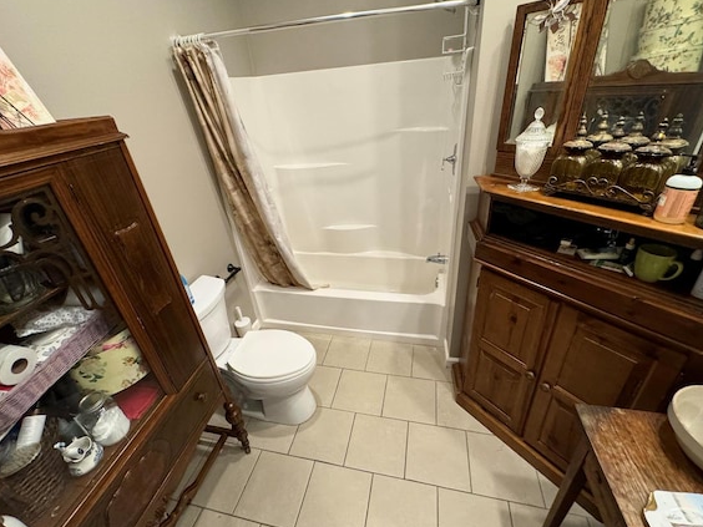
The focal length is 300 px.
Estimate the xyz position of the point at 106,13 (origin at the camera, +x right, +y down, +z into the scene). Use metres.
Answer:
(-0.86, -0.88, 1.01)

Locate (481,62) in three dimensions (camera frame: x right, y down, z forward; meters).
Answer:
(0.48, -0.75, 1.11)

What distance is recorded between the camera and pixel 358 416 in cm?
161

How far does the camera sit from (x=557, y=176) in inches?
39.5

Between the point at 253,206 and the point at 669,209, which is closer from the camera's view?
the point at 669,209

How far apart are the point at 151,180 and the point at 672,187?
1.72 metres

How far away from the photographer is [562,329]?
1.04 metres

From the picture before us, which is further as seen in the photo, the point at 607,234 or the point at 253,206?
the point at 253,206

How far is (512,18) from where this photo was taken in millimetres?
1012

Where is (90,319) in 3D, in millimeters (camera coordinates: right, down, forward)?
(-670, 141, 765)

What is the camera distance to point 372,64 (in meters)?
1.80

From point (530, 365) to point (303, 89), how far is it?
1944 mm

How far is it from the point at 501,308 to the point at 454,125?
3.81 feet

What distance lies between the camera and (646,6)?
0.83 m

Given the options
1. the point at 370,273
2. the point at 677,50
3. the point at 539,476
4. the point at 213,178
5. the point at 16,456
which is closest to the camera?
the point at 16,456

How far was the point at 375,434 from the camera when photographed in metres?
1.52

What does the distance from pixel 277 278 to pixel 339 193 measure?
77 cm

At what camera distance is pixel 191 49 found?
1.26 metres

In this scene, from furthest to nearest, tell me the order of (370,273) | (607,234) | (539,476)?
(370,273), (539,476), (607,234)

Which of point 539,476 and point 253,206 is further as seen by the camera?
point 253,206

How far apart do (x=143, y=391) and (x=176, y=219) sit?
759 mm

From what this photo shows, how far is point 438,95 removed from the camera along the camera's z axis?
1.77 meters

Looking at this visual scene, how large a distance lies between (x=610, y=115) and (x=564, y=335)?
2.37 feet
